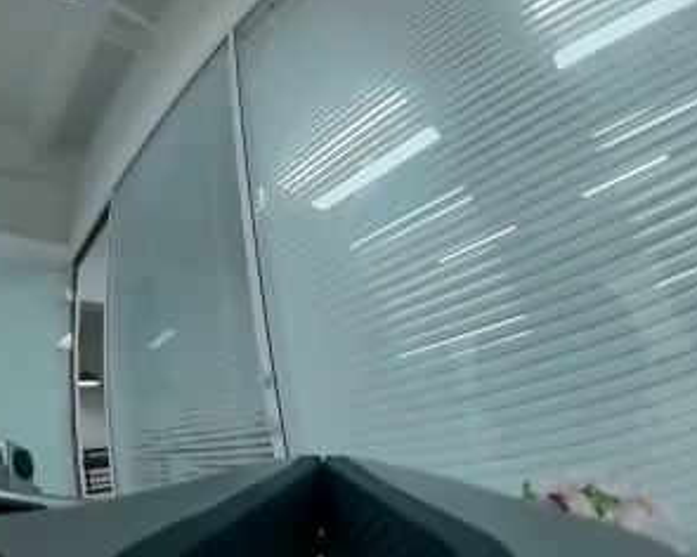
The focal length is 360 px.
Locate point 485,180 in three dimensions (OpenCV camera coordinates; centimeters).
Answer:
(20.5, -14.6, 51.2)

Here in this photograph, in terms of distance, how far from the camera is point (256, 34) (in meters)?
1.008

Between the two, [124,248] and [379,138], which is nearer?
[379,138]

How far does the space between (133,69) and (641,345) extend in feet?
8.735

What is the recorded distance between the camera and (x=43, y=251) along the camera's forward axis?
193.5 centimetres

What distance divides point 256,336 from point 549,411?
548 mm

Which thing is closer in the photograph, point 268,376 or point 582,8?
point 582,8

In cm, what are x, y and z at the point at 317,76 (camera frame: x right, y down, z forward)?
(-6.6, -47.7, 77.8)

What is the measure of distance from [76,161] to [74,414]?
1974 mm

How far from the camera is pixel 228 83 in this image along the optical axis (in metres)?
1.019

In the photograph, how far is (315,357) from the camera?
2.101 ft

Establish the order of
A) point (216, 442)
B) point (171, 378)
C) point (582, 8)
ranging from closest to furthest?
point (582, 8), point (216, 442), point (171, 378)

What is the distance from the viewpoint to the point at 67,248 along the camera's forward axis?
80.49 inches

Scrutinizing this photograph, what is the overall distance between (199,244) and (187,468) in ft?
2.025

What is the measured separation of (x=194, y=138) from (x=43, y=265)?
1.755 meters

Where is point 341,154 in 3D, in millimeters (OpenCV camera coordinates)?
(-12, -247, 690)

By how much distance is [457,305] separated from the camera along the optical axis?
508mm

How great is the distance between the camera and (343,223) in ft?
2.149

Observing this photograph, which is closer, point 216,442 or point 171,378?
point 216,442

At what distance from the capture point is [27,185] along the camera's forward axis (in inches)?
81.50

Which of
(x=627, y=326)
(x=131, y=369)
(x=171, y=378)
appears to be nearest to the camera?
(x=627, y=326)

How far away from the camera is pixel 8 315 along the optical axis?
1.651m

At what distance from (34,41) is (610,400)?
2979 millimetres
